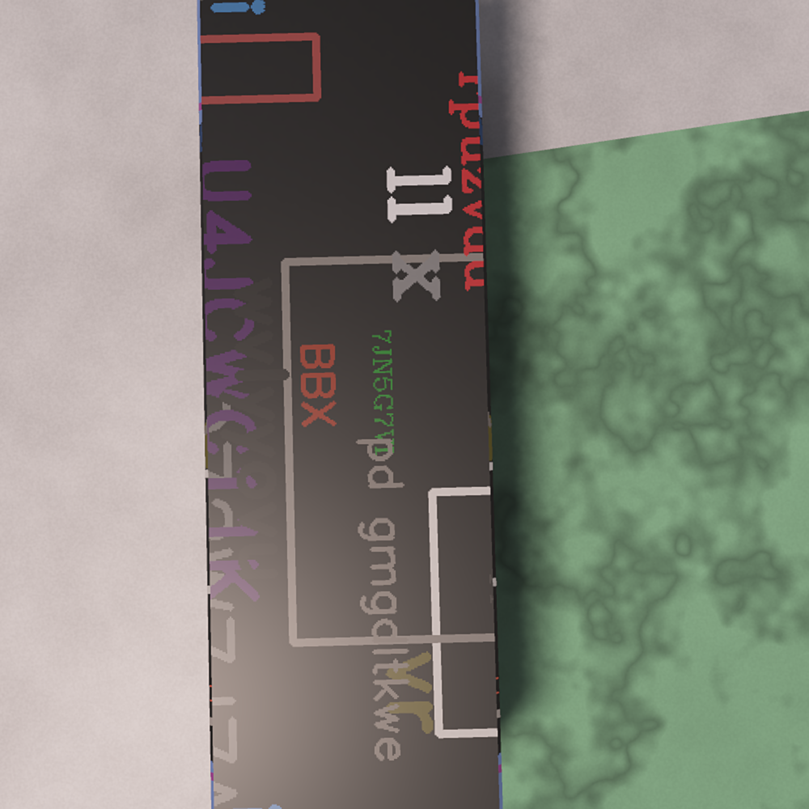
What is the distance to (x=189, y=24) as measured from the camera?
1.118 ft

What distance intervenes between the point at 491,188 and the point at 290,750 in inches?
6.65

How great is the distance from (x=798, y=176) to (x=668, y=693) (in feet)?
0.51

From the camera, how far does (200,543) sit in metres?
0.33

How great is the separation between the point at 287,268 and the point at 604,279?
4.40 inches

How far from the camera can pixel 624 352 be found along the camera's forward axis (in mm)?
336

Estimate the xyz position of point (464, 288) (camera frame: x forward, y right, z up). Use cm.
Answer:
(26.4, 1.4, 2.6)

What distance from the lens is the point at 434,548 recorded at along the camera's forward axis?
261 millimetres

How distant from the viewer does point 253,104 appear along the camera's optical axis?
26.6 centimetres

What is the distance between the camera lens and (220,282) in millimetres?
264

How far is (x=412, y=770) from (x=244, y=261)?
0.12m

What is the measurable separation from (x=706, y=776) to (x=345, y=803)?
0.12 meters

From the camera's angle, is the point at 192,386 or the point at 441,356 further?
the point at 192,386

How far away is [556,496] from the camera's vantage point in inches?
13.14

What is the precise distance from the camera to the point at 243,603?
260 mm

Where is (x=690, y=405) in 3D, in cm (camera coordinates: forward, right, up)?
(33.5, 8.3, 0.0)

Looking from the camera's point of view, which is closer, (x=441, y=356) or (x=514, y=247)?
(x=441, y=356)

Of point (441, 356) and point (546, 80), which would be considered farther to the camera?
point (546, 80)

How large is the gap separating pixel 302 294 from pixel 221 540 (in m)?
0.06

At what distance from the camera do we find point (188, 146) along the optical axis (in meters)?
0.34

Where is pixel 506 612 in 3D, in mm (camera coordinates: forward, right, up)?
(332, 29, -60)
